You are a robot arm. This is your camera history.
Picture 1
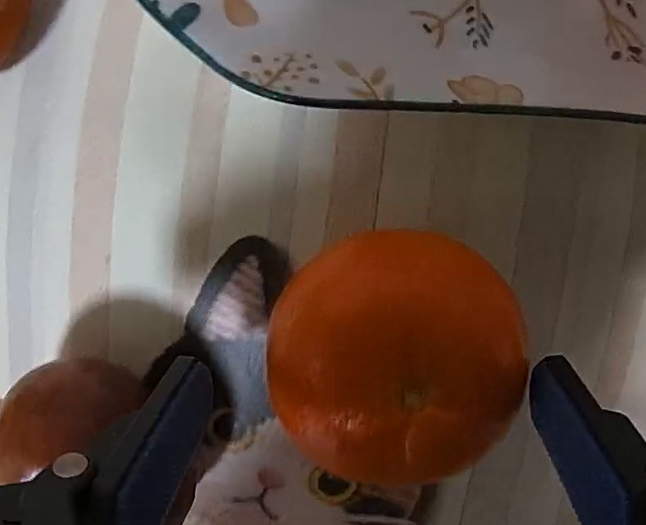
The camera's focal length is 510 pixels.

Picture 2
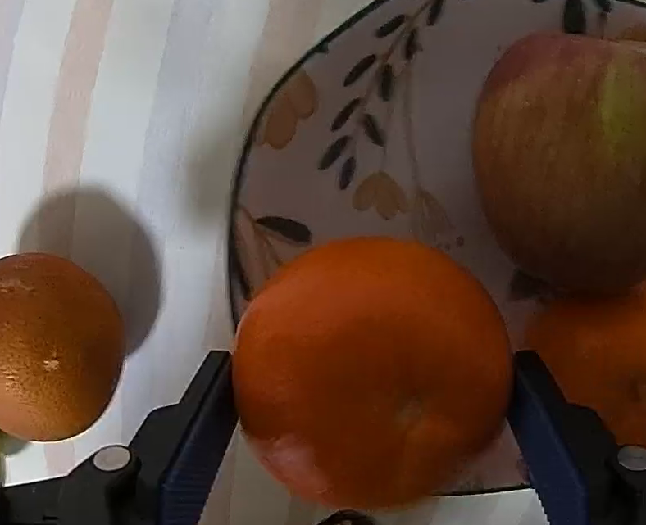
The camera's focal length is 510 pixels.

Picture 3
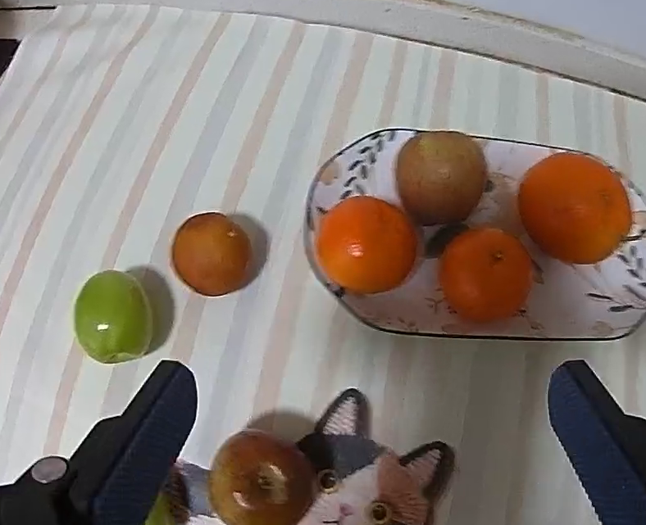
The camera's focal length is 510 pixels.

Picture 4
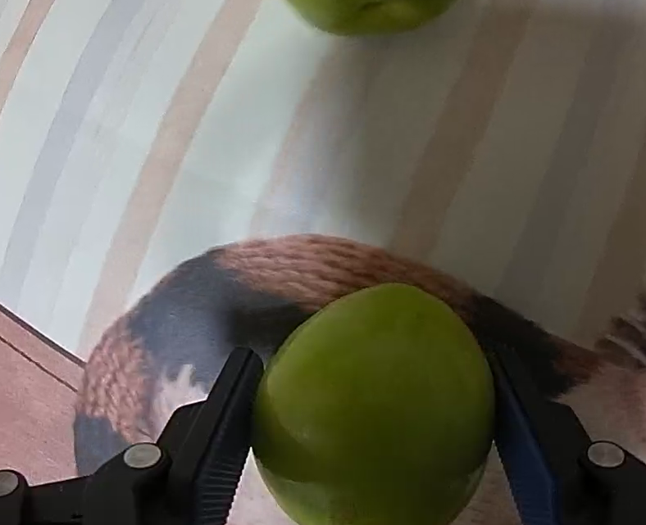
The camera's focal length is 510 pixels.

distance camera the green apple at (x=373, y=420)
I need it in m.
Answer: 0.089m
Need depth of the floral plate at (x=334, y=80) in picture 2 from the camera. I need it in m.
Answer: 0.119m
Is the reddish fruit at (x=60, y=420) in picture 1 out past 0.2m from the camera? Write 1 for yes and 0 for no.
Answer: 0
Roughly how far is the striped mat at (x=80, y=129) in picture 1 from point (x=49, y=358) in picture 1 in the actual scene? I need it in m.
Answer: 0.080m
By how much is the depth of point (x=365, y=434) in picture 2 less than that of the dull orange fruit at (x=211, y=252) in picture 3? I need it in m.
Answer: 0.222m
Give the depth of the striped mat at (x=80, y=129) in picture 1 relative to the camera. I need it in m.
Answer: 0.145m
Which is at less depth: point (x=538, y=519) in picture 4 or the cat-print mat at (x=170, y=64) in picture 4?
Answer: point (x=538, y=519) in picture 4
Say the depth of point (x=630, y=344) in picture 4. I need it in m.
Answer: 0.136m
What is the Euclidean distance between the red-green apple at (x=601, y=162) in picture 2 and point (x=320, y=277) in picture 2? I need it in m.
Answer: 0.060m
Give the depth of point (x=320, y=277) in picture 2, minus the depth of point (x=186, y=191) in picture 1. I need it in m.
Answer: -0.049m
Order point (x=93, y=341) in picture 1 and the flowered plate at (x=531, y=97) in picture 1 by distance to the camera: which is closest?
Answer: the flowered plate at (x=531, y=97) in picture 1
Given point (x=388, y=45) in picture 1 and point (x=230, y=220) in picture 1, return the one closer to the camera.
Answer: point (x=388, y=45) in picture 1
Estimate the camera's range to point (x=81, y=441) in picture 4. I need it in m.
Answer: 0.156m
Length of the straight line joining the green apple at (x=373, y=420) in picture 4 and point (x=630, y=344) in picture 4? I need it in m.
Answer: 0.099m
